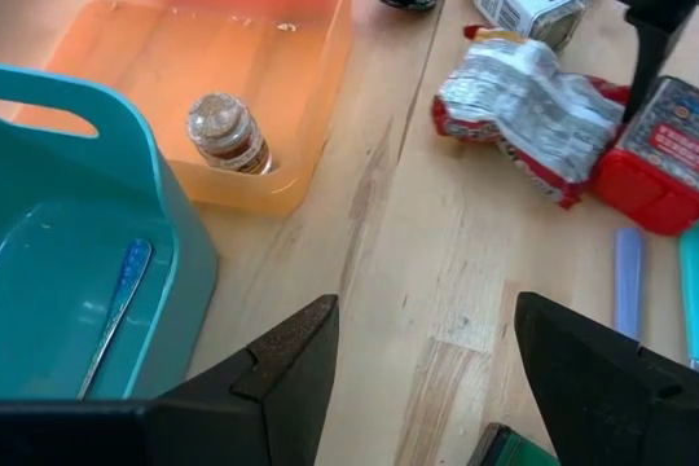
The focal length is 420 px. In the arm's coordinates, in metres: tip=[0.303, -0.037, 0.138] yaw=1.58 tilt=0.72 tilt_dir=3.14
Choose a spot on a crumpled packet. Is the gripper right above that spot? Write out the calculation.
Crumpled packet: at (528, 110)
Where the gripper would land: (405, 360)
Offset right in the image ≈ 0.081 m
Offset up in the image ≈ 0.153 m
Image right, in the arm's axes = (cos(yaw), sin(yaw)) = (cos(1.58), sin(1.58)) = (-0.009, 1.000)
Image up, in the arm's axes = (-sin(yaw), cos(yaw)) = (-1.000, -0.009)
Move = offset right × image right + offset up × image up = 0.081 × (-0.009, 1.000) + 0.153 × (-1.000, -0.009) = (-0.154, 0.080) m
Target = tip + move = (0.303, -0.037) + (-0.154, 0.080) = (0.149, 0.043) m
Distance to move = √((-0.154)² + 0.080²) = 0.174 m
Lined up (within 0.02 m)? 0.174 ≥ 0.02, so no
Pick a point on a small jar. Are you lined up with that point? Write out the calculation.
Small jar: at (224, 130)
Where the gripper would land: (405, 360)
Offset right in the image ≈ -0.106 m
Offset up in the image ≈ 0.125 m
Image right, in the arm's axes = (cos(yaw), sin(yaw)) = (cos(1.58), sin(1.58)) = (-0.009, 1.000)
Image up, in the arm's axes = (-sin(yaw), cos(yaw)) = (-1.000, -0.009)
Move = offset right × image right + offset up × image up = -0.106 × (-0.009, 1.000) + 0.125 × (-1.000, -0.009) = (-0.124, -0.107) m
Target = tip + move = (0.303, -0.037) + (-0.124, -0.107) = (0.179, -0.144) m
Distance to move = √((-0.124)² + (-0.107)²) = 0.164 m
Lined up (within 0.02 m)? 0.164 ≥ 0.02, so no
